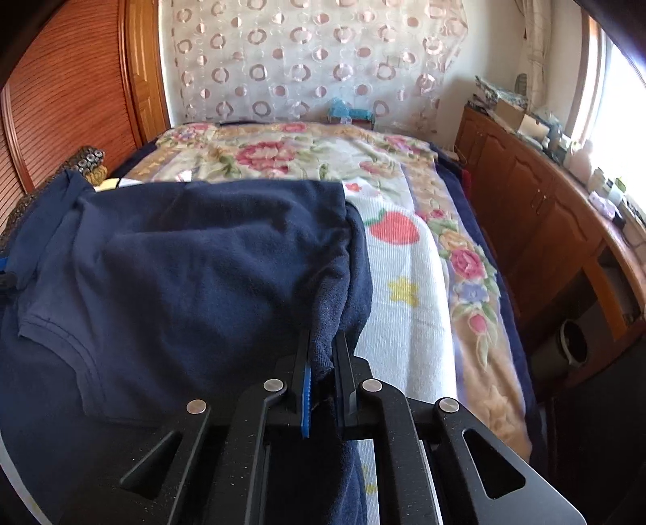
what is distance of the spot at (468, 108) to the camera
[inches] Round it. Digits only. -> 52
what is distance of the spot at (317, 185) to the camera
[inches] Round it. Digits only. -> 8
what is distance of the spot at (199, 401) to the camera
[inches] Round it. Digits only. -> 3
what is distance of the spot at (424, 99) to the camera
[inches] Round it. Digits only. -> 55
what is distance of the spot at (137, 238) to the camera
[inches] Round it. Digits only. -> 6
